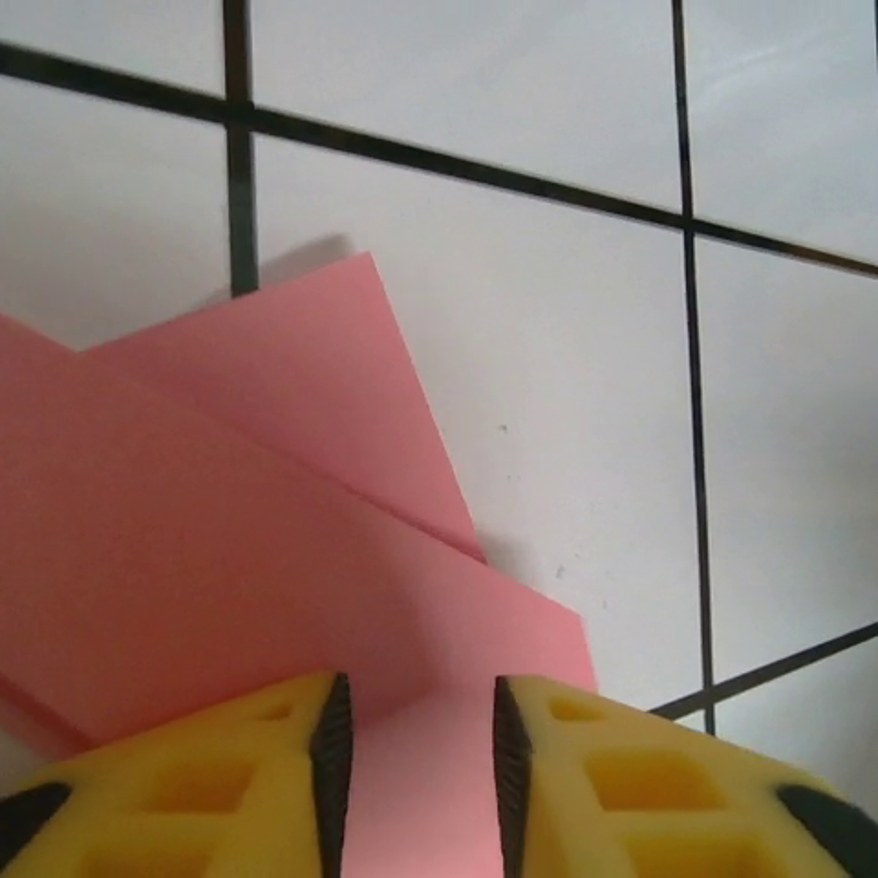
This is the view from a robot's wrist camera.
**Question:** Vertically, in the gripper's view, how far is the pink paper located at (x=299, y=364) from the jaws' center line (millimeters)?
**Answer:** Nudge it 38 millimeters up.

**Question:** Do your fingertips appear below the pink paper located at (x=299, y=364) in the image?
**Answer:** Yes.

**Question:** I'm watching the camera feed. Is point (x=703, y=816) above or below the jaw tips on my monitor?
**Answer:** Point (x=703, y=816) appears below the jaw tips in the image.

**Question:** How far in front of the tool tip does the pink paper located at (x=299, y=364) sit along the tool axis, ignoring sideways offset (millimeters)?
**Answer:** Approximately 23 millimeters.

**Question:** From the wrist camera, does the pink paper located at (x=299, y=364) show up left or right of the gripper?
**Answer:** For the pink paper located at (x=299, y=364), it's left.

